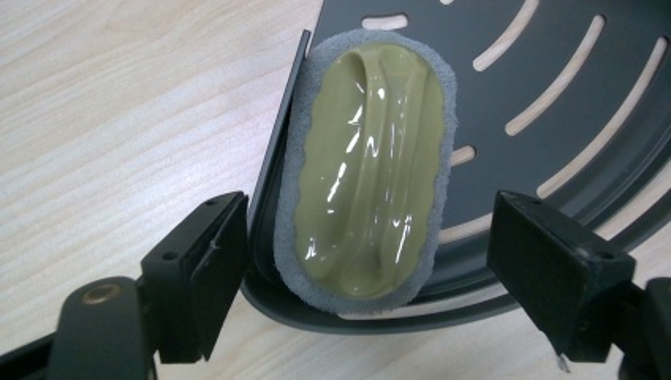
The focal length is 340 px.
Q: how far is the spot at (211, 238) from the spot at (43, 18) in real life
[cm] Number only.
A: 18.3
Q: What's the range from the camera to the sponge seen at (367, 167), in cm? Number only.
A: 14.4
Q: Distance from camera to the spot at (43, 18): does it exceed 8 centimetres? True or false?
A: true
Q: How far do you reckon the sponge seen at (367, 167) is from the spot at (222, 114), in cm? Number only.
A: 8.8
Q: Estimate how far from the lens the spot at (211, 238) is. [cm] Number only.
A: 7.7
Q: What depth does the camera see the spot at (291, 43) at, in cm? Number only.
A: 18.4
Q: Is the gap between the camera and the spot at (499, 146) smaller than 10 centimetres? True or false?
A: false
